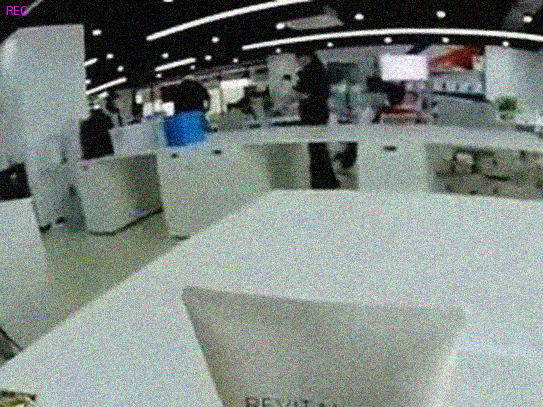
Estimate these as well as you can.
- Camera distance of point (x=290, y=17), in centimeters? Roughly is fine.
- about 548 cm
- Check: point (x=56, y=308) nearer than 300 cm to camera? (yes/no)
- yes
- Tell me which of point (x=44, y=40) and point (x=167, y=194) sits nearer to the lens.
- point (x=167, y=194)
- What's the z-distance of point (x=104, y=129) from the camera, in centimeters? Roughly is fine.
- about 330 cm
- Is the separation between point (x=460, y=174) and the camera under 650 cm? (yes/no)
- yes
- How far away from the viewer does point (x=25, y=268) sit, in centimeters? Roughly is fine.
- about 165 cm
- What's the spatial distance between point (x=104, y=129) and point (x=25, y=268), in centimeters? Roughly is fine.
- about 195 cm
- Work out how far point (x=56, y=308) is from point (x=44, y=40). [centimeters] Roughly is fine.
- about 331 cm
